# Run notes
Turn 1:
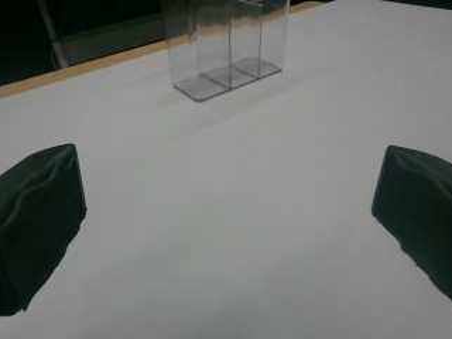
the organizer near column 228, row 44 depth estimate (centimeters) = 31.1
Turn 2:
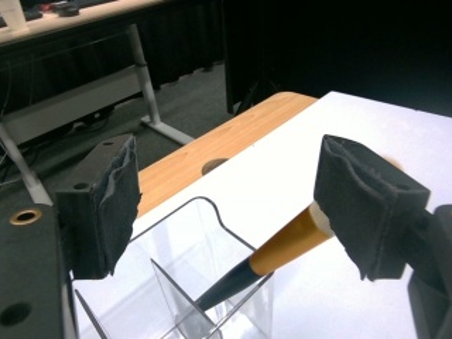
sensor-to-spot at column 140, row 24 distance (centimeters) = 199.9
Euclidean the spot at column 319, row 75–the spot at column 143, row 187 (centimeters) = 93.8
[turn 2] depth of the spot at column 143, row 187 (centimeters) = 39.3
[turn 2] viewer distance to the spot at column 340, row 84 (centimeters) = 106.4
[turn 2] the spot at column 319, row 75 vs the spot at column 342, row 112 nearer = spot at column 342, row 112
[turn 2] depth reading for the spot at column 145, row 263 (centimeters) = 17.2
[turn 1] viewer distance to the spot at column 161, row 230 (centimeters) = 19.4
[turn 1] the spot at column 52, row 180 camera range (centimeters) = 7.1
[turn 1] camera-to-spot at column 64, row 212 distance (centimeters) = 7.6
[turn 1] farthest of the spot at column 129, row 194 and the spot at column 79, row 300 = spot at column 129, row 194
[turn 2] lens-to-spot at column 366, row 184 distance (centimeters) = 8.3
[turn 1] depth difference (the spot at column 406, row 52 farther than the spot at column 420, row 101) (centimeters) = 9.8
